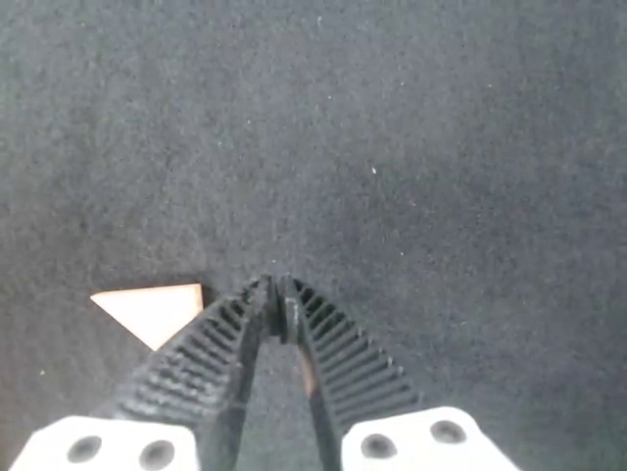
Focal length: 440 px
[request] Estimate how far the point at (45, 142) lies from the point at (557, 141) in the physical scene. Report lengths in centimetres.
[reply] 17.0 cm
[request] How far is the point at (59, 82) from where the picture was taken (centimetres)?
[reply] 14.8 cm
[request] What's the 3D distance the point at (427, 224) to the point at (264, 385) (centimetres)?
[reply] 7.7 cm
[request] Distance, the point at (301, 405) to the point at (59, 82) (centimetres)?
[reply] 13.5 cm
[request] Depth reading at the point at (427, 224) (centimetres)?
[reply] 14.7 cm
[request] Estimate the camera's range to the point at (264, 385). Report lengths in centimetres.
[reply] 15.0 cm
